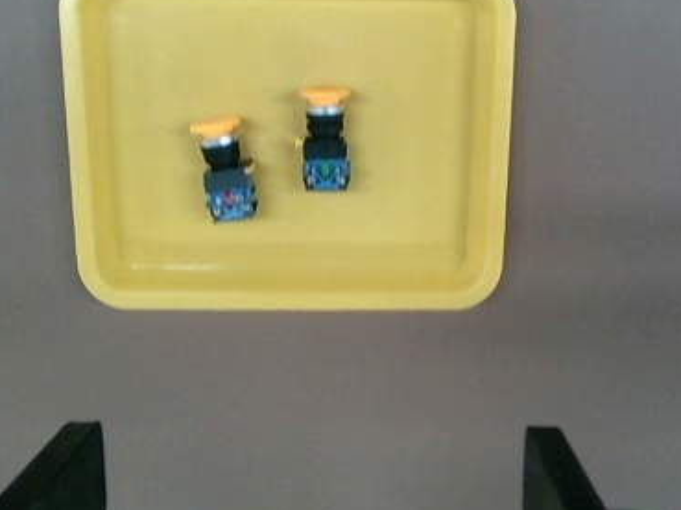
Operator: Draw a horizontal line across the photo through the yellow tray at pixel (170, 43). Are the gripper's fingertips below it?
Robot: Yes.
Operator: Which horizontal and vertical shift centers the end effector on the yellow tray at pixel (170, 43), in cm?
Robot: 13.9 cm left, 12.2 cm up.
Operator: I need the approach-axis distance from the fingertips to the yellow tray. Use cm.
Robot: 40.4 cm.
